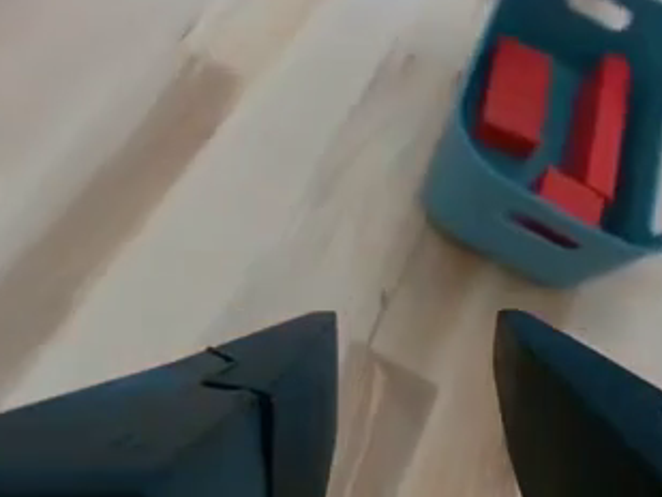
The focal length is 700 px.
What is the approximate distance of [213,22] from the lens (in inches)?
12.80

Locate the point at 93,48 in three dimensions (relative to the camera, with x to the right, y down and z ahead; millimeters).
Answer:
(-103, -87, 300)

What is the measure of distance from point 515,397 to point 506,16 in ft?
0.960

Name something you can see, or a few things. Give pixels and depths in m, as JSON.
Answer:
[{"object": "teal tray", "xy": [487, 198], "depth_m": 0.265}]

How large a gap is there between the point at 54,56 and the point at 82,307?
0.374ft

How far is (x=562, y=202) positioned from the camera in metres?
0.294

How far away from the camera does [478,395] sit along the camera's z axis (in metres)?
0.278

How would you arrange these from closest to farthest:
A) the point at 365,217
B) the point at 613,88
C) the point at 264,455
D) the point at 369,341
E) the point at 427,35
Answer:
the point at 264,455
the point at 369,341
the point at 365,217
the point at 613,88
the point at 427,35

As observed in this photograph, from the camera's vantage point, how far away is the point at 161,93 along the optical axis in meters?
0.300

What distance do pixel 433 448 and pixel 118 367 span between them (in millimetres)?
119

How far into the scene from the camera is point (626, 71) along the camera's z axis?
345 mm

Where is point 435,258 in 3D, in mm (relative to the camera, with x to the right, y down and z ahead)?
(46, 4, 301)

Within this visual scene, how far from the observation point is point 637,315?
1.042 feet

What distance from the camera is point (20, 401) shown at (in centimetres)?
23.0

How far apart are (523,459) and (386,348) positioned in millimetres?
184

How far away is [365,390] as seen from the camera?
0.265m

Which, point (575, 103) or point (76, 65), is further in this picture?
point (575, 103)

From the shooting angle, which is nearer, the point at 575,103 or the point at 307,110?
the point at 307,110
